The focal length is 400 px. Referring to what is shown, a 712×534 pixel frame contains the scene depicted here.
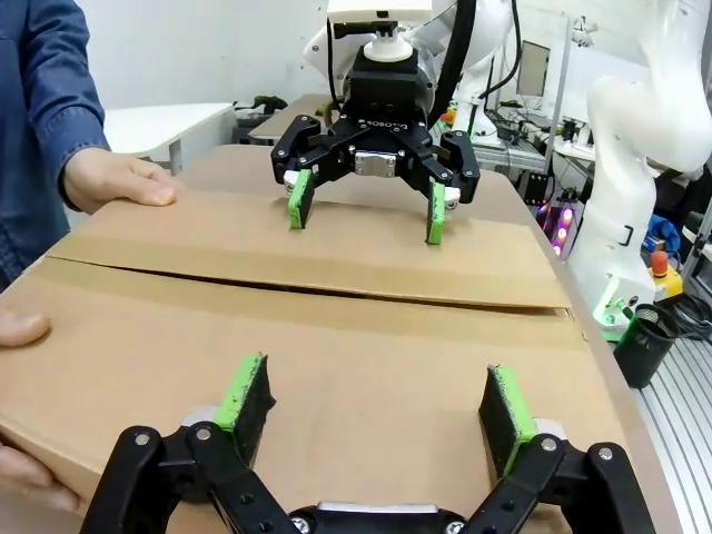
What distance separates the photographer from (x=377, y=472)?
126mm

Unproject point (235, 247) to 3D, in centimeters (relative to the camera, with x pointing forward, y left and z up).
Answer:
(24.3, 7.5, 1.6)

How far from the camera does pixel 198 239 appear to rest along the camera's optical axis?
24.9 centimetres

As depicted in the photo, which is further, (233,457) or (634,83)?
(634,83)

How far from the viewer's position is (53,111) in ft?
1.02

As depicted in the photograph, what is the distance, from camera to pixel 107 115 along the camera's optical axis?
1178mm

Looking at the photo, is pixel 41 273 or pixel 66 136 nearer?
pixel 41 273

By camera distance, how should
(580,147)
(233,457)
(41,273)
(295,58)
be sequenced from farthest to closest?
(295,58) → (580,147) → (41,273) → (233,457)

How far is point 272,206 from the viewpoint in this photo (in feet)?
0.96

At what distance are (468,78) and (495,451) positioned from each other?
63.71 inches

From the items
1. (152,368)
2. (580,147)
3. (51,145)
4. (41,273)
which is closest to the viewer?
(152,368)

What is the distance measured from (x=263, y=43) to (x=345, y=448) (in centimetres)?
326.6

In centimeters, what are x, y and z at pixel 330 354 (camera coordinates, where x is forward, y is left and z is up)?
(17.6, 1.1, -3.6)

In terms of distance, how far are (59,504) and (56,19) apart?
0.52 metres

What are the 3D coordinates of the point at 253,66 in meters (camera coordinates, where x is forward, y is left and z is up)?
(2.830, 0.812, 1.627)

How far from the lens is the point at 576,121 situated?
151.7cm

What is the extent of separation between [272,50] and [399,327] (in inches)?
125.40

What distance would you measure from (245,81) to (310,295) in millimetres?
3215

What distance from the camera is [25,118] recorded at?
33.5 centimetres

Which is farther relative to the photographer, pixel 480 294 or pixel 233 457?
pixel 480 294

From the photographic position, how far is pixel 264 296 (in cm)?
20.9

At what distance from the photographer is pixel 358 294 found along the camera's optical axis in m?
0.22

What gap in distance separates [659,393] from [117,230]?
0.69m
